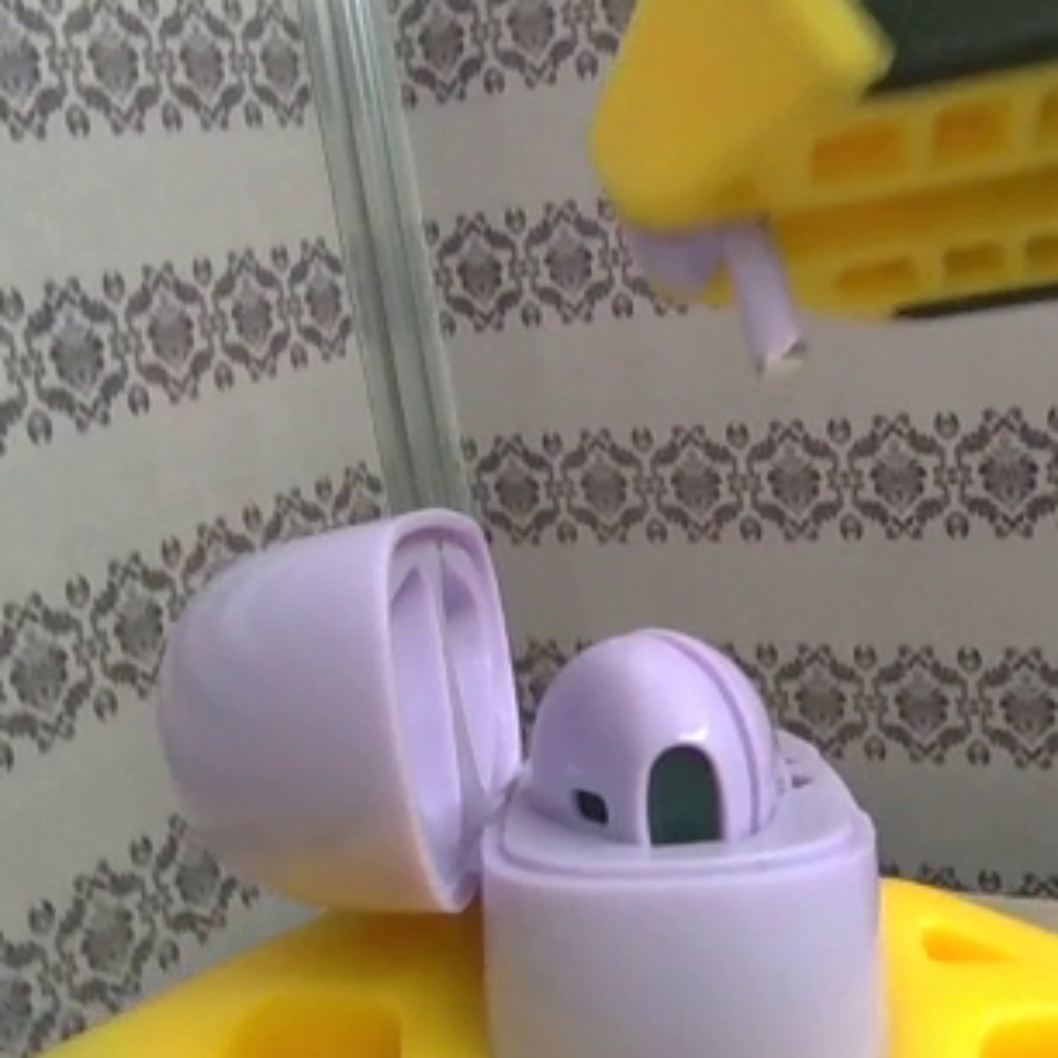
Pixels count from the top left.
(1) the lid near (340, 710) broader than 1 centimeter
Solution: yes
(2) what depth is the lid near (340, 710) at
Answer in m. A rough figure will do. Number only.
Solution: 0.07
